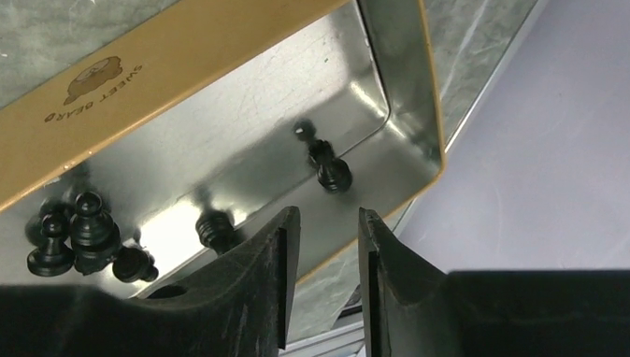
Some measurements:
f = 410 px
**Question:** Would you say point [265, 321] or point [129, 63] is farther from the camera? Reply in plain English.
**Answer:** Seen from the camera, of point [265, 321] and point [129, 63] the further one is point [129, 63].

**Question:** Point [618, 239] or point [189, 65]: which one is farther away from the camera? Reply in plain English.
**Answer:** Of the two, point [618, 239] and point [189, 65], the farther is point [618, 239].

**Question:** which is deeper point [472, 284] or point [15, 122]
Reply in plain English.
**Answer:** Between point [15, 122] and point [472, 284], the one that lies farther from the camera is point [15, 122].

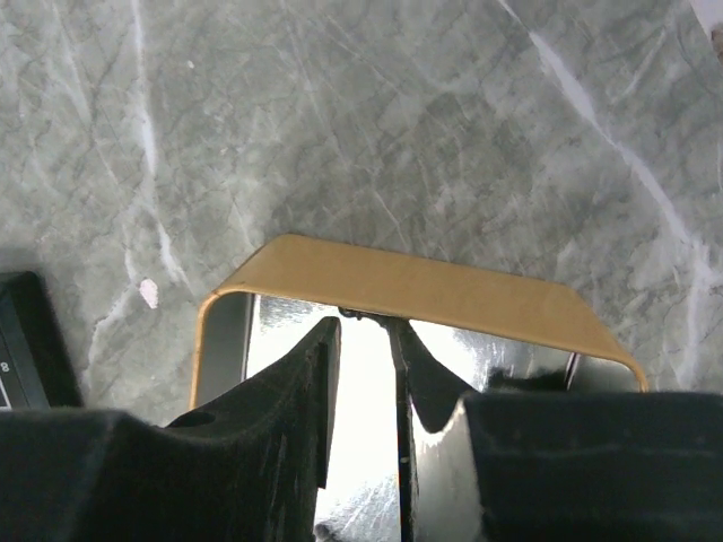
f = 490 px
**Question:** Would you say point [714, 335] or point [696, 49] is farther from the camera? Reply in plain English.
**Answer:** Seen from the camera, of point [714, 335] and point [696, 49] the further one is point [714, 335].

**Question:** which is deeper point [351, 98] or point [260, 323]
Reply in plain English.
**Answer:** Between point [260, 323] and point [351, 98], the one that lies farther from the camera is point [260, 323].

